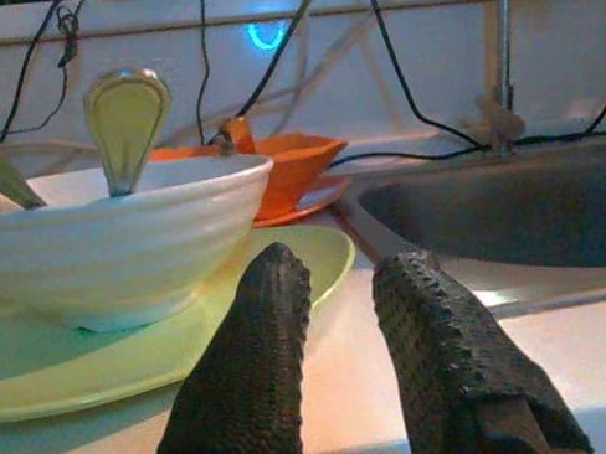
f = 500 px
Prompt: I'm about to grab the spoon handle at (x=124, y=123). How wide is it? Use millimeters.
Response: Close to 28mm.

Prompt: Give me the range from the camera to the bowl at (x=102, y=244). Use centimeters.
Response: Close to 18.3cm.

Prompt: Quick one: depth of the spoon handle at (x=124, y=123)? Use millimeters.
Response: 181mm, roughly.

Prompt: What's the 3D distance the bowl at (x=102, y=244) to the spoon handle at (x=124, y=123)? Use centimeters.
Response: Looks like 4.5cm.

